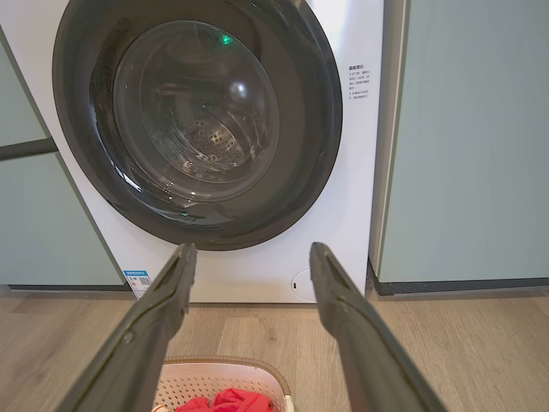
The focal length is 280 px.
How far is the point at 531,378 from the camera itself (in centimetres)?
54.0

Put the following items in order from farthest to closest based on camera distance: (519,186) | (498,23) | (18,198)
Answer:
(18,198)
(519,186)
(498,23)

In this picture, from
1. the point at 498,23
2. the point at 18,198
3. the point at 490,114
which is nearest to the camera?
the point at 498,23

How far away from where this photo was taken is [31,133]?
521 millimetres

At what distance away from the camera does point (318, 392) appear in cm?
55.3

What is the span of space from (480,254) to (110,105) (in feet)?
2.61

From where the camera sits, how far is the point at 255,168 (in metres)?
0.53

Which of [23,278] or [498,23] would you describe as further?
[23,278]

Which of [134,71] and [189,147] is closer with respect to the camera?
[134,71]

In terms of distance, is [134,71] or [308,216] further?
[308,216]

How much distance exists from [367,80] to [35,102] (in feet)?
1.96

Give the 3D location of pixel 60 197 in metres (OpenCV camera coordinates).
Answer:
(-0.491, -0.020, 0.601)

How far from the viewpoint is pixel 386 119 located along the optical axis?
0.49m

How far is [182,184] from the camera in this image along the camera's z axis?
568 mm

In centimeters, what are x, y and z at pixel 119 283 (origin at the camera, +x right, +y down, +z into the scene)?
(-43.2, 21.6, 74.7)

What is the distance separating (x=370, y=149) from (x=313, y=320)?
0.43 metres

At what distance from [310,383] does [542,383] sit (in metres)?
0.43

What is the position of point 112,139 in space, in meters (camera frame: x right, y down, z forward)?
(-0.307, -0.127, 0.509)

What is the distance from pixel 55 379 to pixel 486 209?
1.01 meters

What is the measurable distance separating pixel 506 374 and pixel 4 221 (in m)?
1.18

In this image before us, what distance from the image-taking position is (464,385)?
0.54 metres

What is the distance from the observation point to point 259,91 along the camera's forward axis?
0.47 meters

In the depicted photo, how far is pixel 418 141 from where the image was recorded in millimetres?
507
